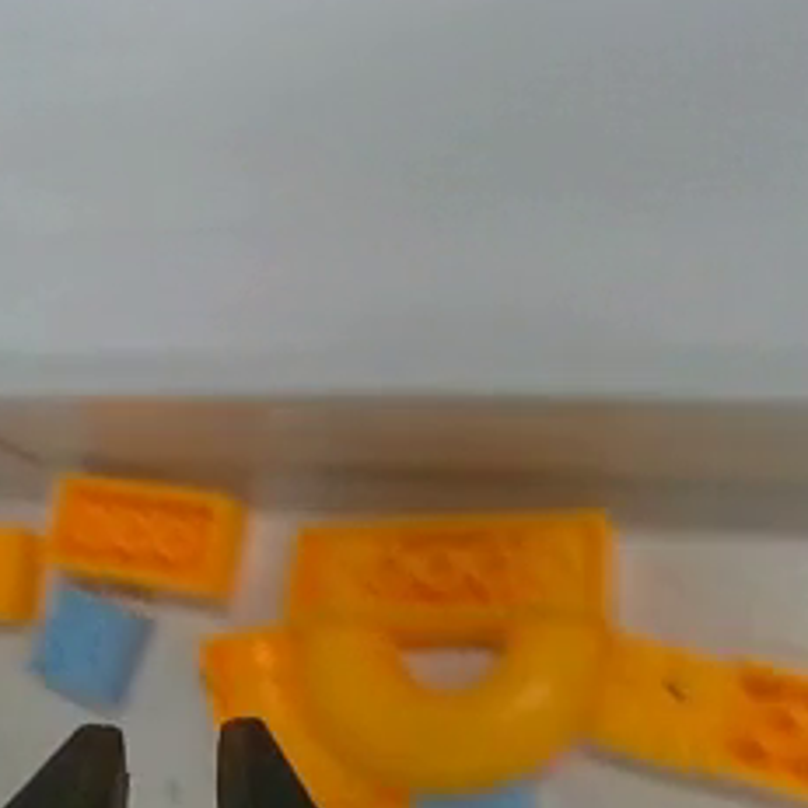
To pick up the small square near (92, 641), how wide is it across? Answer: 1.8 cm
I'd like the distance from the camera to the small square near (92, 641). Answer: 22.8 cm
